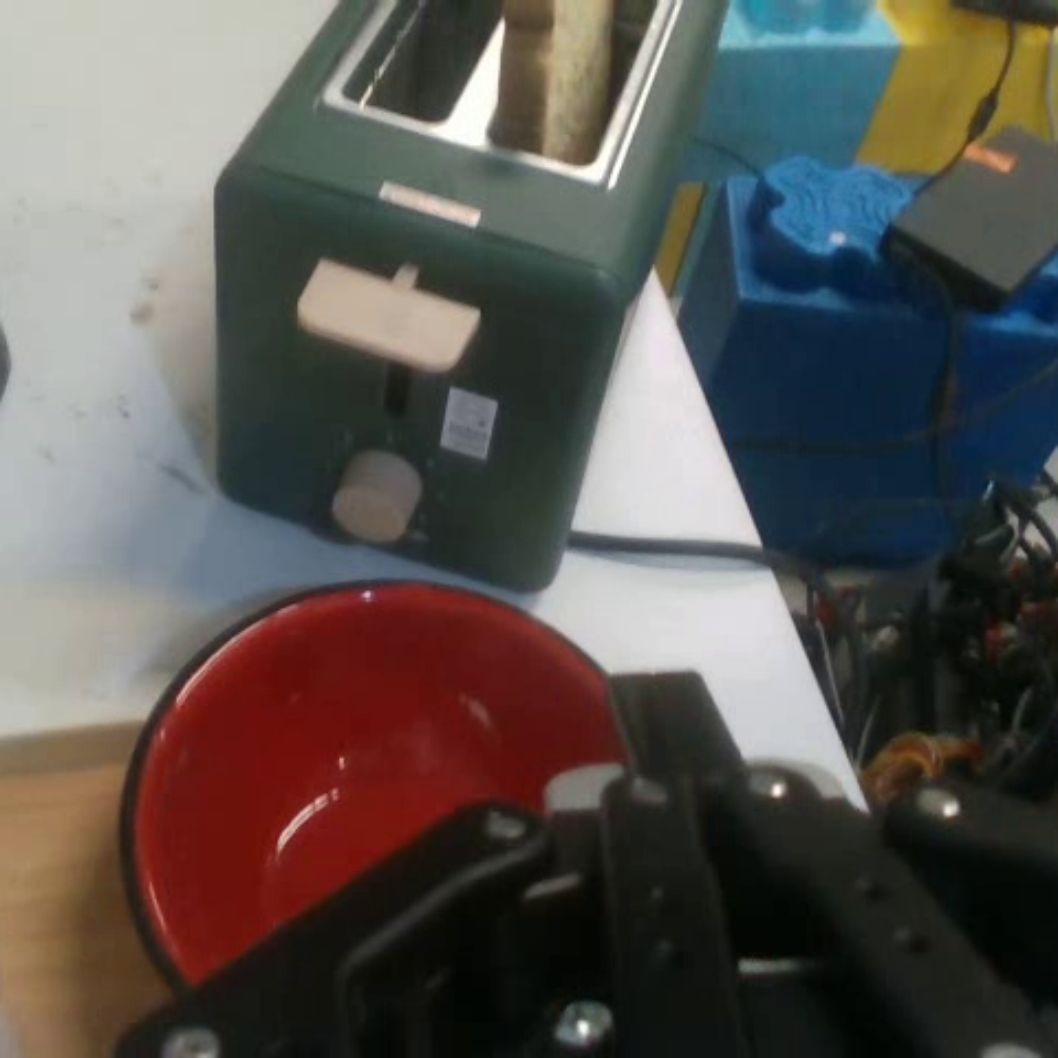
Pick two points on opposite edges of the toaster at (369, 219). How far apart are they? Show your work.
True size ≈ 12.5 cm
Endpoints: (223, 174), (633, 301)
Size in pixels = √((633 - 223)² + (301 - 174)²) = 429 px
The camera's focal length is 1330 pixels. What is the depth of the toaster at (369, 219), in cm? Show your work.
Distance from the camera = focal length · true size / size in pixels = 1330 · 12.5 / 429 = 38.8 cm
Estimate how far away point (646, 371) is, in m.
0.58
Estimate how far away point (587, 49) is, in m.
0.46
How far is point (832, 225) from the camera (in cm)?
101.3
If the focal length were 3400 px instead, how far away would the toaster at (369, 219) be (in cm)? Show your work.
Distance from the camera = focal length · true size / size in pixels = 3400 · 12.5 / 429 = 99.1 cm
